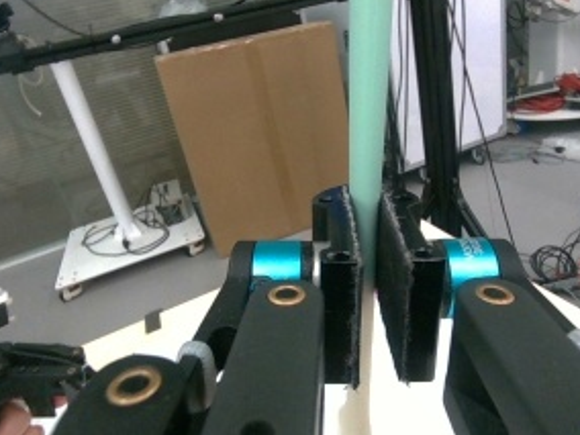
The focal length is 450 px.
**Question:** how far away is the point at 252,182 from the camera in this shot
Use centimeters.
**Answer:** The depth is 202.3 centimeters.

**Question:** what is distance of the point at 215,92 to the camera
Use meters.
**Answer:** Around 1.842 meters.

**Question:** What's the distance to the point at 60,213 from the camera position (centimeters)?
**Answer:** 247.9 centimeters from the camera.

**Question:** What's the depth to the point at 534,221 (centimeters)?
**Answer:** Roughly 189.4 centimeters from the viewpoint.

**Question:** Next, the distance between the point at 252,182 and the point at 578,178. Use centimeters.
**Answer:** Estimated: 161.2 centimeters.

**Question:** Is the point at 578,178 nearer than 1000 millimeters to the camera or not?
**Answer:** No.

